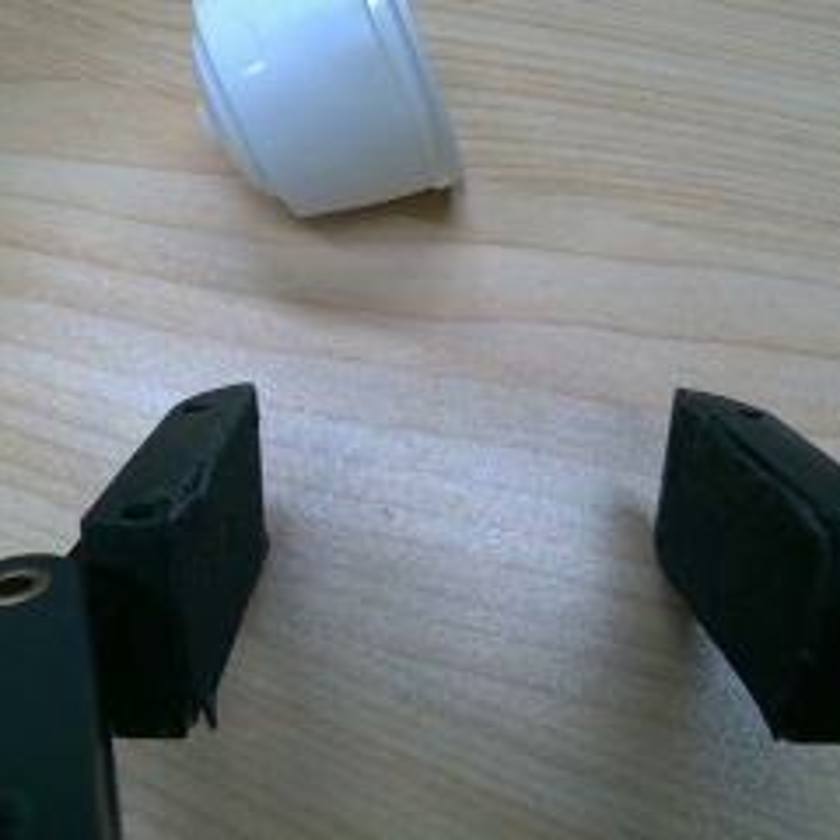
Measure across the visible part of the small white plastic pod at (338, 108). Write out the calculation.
Real size ≈ 3.9 cm
Edge pixels: (201, 108), (446, 108)
Size in pixels = 446 − 201 = 245 px
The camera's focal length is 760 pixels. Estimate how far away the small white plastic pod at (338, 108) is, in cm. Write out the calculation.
Depth = focal length × real size ÷ size in pixels = 760 × 3.9 ÷ 245 = 12.1 cm
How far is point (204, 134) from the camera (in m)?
0.15
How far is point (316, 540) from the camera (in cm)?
10.9
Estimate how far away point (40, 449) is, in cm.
11.5
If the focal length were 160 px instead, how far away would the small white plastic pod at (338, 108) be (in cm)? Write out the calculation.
Depth = focal length × real size ÷ size in pixels = 160 × 3.9 ÷ 245 = 2.5 cm
